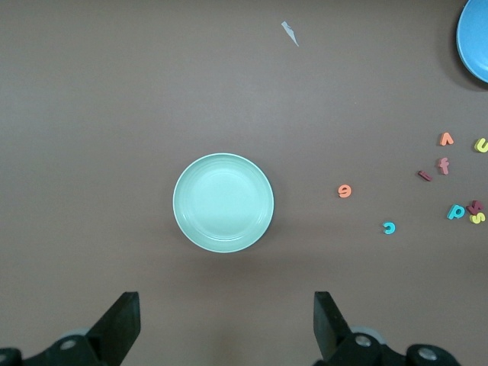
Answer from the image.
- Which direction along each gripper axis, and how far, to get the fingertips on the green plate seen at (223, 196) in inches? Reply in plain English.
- 1 in to the left, 0 in up and 17 in forward to reach the green plate seen at (223, 196).
